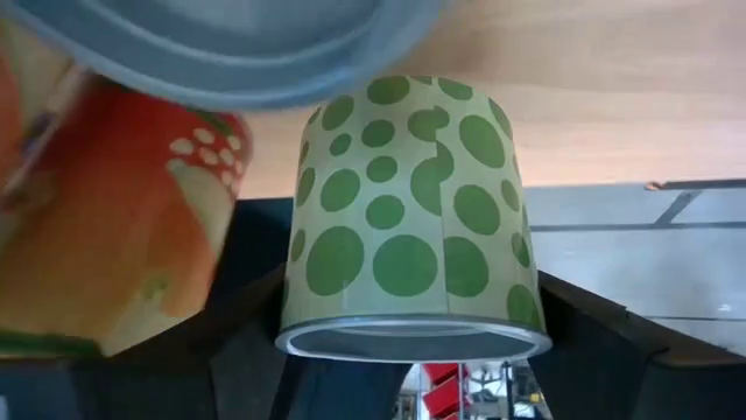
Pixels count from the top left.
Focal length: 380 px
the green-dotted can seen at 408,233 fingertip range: 4 centimetres.
